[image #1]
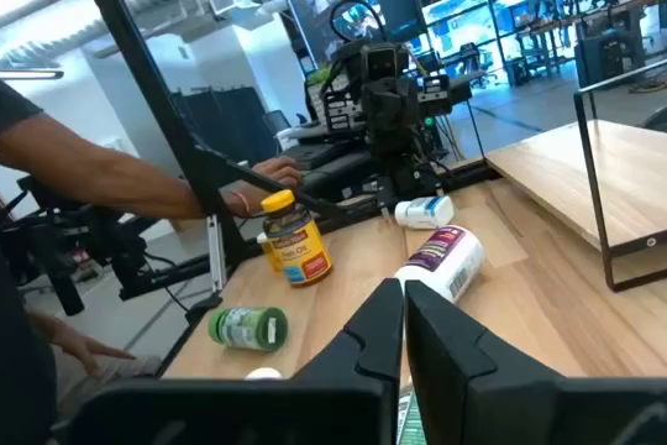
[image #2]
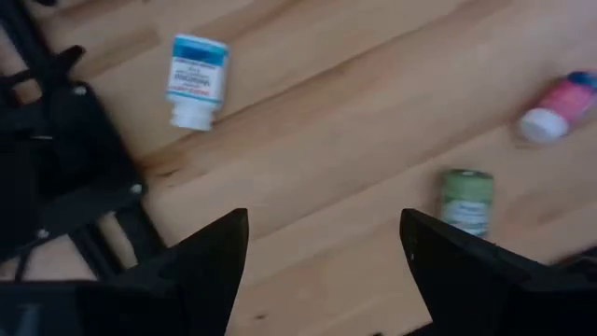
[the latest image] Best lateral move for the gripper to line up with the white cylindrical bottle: left.
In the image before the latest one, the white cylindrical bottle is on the right.
